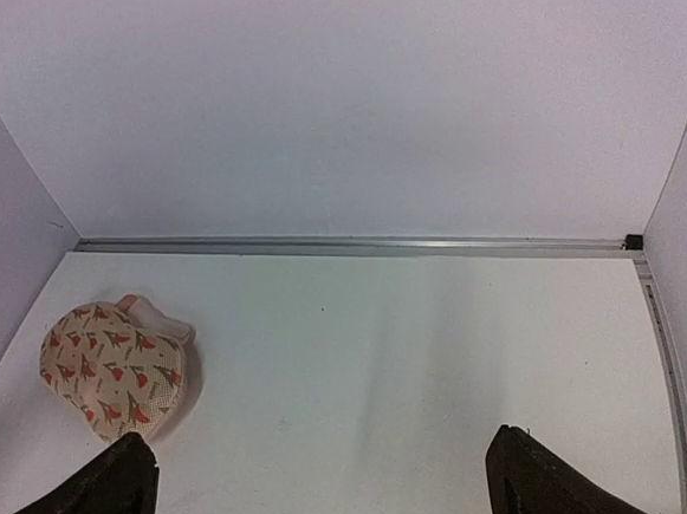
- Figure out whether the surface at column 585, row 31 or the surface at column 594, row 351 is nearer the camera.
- the surface at column 585, row 31
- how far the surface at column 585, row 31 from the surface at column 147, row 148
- 25.5 inches
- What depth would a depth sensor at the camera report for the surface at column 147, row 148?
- 23.5 inches
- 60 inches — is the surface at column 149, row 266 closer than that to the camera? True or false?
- true
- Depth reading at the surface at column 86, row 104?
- 21.3 inches
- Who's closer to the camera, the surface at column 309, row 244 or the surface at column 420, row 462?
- the surface at column 420, row 462
